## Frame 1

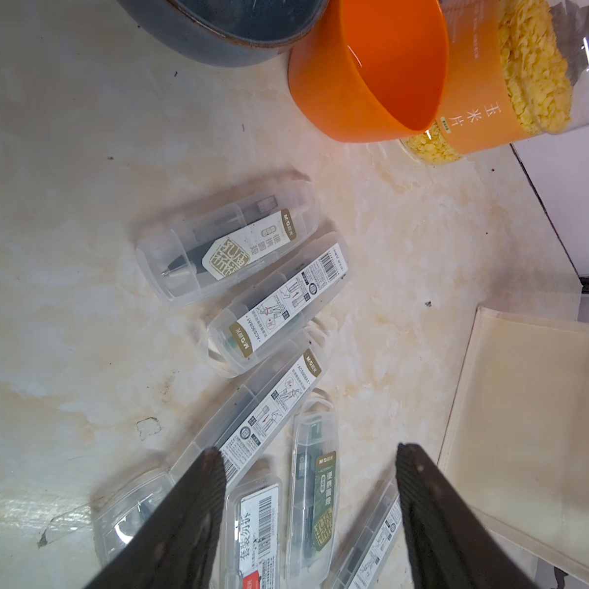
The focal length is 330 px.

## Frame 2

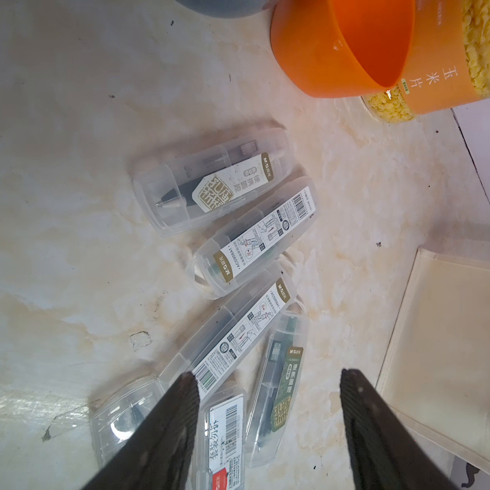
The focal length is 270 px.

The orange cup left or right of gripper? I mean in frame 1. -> Right.
